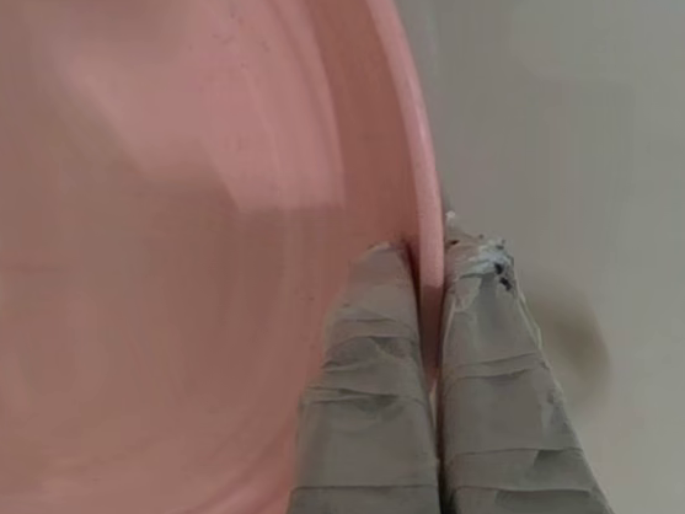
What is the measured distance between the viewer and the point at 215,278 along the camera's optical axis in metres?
0.181

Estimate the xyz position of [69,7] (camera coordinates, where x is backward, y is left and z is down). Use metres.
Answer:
(-0.172, 0.058, -0.053)

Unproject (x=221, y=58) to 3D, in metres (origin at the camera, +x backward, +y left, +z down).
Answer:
(-0.162, 0.024, -0.040)

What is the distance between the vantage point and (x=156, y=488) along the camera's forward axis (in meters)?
0.189

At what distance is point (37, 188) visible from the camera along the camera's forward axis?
18.9cm

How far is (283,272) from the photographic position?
0.170 m

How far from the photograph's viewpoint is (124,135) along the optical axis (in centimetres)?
17.9

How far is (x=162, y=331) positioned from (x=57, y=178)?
0.142 feet

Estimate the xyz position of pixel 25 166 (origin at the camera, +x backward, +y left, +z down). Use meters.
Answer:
(-0.189, 0.074, -0.021)

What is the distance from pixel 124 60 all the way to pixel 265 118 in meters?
0.036

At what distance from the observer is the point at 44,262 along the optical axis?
0.634 ft

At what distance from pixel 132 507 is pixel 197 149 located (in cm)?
8.8

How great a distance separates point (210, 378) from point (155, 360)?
16 millimetres

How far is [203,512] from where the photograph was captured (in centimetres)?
18.4

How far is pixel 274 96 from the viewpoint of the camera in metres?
0.158

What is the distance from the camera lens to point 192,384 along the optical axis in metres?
0.187
